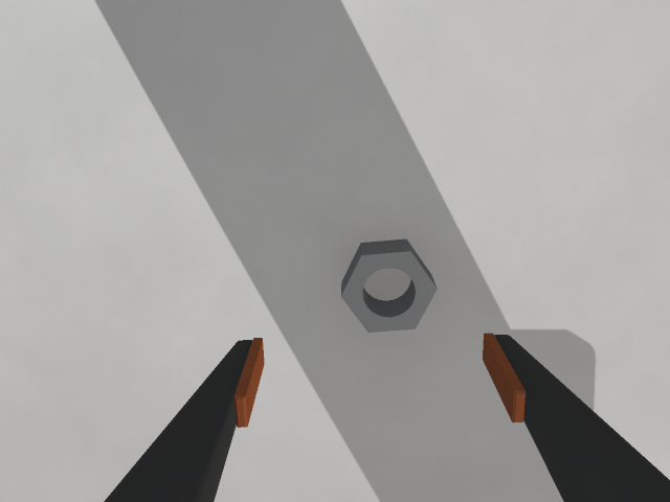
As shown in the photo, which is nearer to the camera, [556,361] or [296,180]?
[296,180]

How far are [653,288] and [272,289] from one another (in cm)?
18.8

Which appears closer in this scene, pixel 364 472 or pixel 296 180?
pixel 296 180

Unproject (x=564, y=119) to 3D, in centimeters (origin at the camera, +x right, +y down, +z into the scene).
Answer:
(10.4, -5.9, 26.5)

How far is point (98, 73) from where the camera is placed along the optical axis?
0.264 metres

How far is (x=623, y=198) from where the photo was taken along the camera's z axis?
0.275m

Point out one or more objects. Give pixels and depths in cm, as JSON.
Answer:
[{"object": "nut", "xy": [387, 310], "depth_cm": 28.2}]

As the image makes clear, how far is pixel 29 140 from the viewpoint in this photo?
0.274 metres

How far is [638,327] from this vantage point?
29.4 cm

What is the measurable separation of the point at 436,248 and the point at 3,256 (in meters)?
0.214

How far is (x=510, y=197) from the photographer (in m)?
0.276

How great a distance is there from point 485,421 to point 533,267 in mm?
89

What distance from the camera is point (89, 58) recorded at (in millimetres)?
262

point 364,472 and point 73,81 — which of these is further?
point 364,472

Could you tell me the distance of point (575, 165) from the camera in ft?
0.888

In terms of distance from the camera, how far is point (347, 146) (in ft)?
0.889

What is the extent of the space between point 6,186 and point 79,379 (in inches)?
4.15

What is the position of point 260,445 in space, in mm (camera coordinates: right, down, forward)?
(-41, 106, 320)
